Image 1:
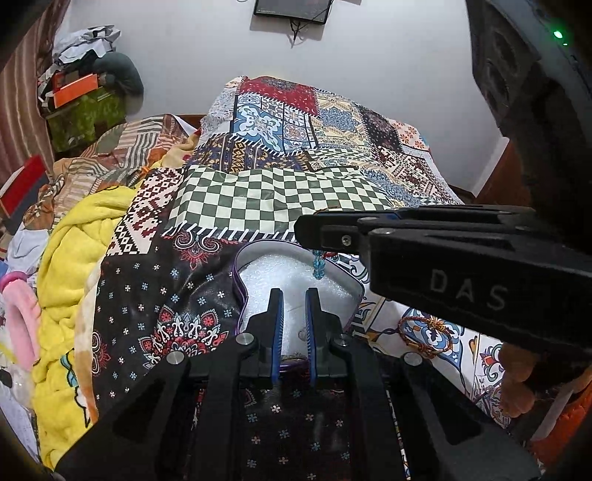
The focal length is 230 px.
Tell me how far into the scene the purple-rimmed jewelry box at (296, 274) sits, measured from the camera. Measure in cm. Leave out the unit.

17.7

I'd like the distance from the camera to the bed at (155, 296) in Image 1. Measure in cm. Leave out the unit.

15.8

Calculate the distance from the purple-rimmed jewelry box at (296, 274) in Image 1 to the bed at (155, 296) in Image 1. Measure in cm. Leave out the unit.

12.0

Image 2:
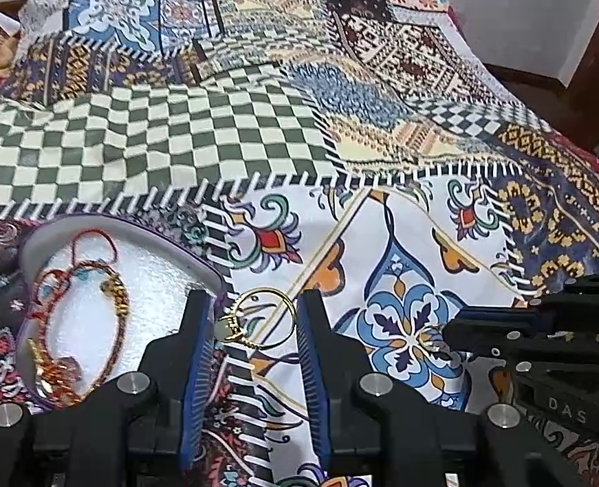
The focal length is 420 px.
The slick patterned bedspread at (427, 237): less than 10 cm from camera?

no

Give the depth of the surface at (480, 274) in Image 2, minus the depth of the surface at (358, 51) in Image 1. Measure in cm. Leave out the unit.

-72.6

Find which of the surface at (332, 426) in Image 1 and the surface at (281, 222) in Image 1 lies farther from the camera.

surface at (281, 222) in Image 1

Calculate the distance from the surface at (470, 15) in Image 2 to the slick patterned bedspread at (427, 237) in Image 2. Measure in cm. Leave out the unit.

177.9

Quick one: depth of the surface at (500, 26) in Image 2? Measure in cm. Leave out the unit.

163.5

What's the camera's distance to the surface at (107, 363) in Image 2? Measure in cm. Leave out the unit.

15.8

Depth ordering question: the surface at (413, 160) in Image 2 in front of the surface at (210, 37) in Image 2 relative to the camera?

yes

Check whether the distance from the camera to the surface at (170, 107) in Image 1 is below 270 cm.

yes

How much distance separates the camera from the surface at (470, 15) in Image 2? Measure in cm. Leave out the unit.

156.5

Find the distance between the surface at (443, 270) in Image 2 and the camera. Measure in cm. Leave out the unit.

25.3

